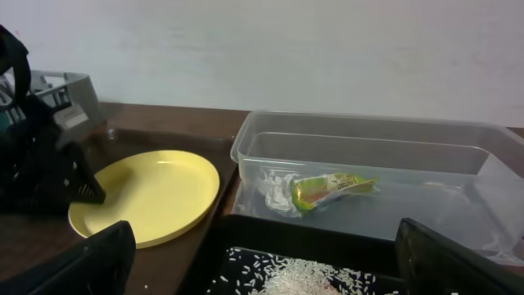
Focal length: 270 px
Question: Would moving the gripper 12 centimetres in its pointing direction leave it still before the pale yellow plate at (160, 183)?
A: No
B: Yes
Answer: B

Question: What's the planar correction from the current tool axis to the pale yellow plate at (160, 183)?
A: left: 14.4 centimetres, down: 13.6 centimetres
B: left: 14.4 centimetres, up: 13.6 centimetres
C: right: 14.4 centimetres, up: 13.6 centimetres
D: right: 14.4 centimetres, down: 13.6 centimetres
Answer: A

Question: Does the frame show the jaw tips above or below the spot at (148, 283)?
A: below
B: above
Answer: B

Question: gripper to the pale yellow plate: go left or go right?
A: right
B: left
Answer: B

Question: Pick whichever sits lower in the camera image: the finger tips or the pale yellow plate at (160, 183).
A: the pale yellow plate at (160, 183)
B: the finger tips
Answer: B

